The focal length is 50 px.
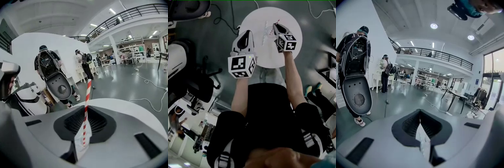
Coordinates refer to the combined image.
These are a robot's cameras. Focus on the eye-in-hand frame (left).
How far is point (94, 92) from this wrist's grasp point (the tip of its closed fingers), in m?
1.455

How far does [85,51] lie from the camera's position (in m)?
2.677

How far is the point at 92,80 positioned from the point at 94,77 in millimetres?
514

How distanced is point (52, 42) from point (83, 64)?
1.799 m

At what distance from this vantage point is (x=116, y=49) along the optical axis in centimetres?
276.8

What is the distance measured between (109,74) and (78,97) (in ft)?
6.184

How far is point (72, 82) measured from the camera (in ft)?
7.455

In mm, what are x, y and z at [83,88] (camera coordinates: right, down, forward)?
(-21, 195, 2018)

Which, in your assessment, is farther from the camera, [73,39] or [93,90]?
[73,39]

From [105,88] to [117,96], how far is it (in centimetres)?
48.6

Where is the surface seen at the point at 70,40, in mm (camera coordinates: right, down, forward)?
(-753, -2251, 2052)

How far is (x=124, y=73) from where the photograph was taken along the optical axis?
1.795 metres

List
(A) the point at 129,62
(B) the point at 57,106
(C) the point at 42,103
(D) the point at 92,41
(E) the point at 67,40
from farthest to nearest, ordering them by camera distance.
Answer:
(D) the point at 92,41 > (A) the point at 129,62 > (E) the point at 67,40 > (B) the point at 57,106 > (C) the point at 42,103

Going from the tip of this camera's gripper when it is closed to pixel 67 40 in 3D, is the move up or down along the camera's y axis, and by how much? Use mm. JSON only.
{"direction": "up", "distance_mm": 2237}

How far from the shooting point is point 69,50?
2.131m

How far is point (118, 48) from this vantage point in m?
2.869

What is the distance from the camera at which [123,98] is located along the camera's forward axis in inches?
34.75

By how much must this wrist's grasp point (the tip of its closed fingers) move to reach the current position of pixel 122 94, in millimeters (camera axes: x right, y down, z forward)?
(902, 208, 870)

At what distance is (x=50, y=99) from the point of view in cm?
159.8

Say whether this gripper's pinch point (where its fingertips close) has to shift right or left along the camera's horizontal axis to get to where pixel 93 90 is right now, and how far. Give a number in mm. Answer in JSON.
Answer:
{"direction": "right", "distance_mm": 318}

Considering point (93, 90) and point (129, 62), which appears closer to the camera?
point (93, 90)

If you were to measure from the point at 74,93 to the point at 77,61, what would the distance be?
1780mm

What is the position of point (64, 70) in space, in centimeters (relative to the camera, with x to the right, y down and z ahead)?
(-84.1, -59.2, 205.3)

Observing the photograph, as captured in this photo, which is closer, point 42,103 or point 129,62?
point 42,103

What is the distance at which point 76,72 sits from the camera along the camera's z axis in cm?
252.5

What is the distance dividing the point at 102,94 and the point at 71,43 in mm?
2784

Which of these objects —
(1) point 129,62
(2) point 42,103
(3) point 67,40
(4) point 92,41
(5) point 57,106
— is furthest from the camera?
(4) point 92,41
